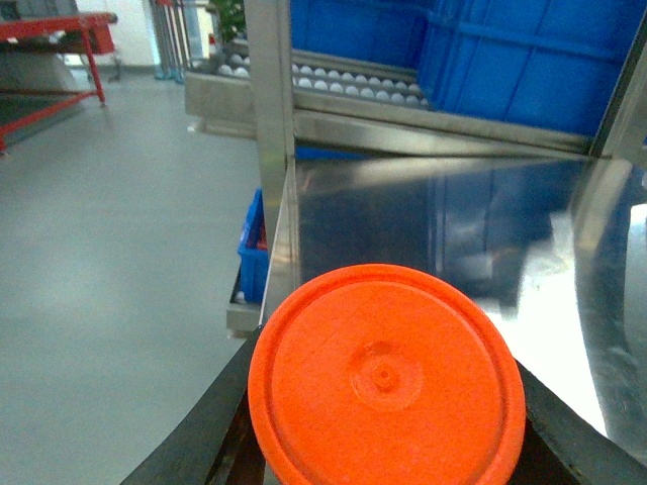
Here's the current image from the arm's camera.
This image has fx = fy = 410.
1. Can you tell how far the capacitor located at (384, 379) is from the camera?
about 6.8 centimeters
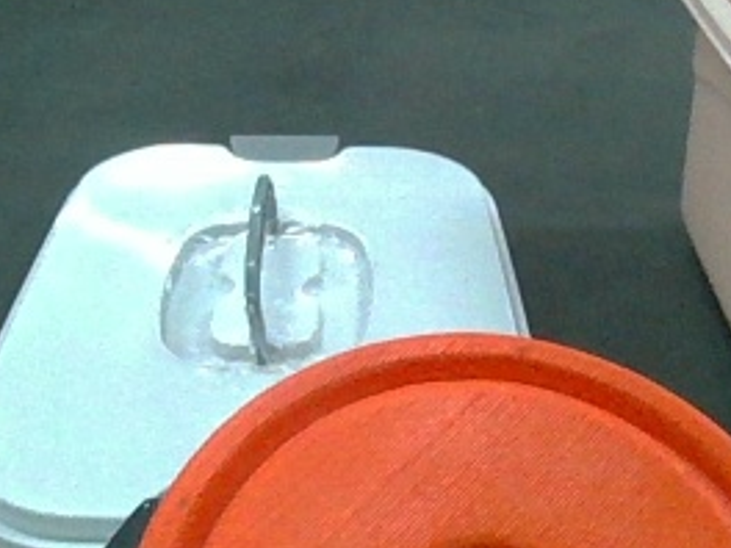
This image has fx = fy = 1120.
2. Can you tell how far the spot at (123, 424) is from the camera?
about 44.4 centimeters
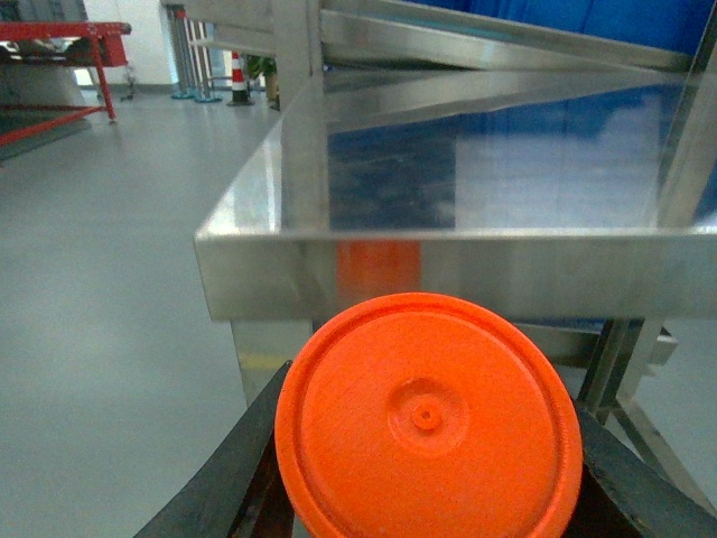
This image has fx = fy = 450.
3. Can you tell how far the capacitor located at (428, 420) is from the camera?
about 6.6 centimeters
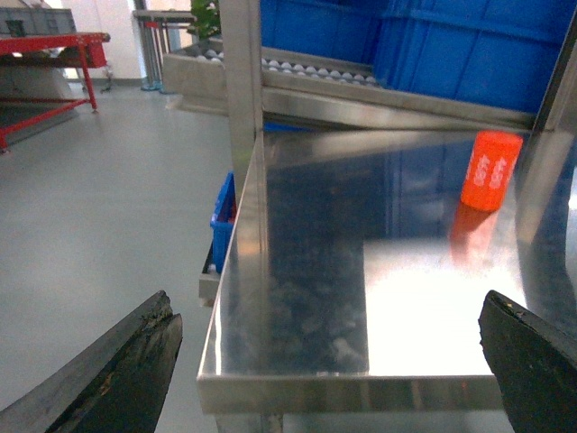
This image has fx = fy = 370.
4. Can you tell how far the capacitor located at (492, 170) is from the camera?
about 40.0 centimeters
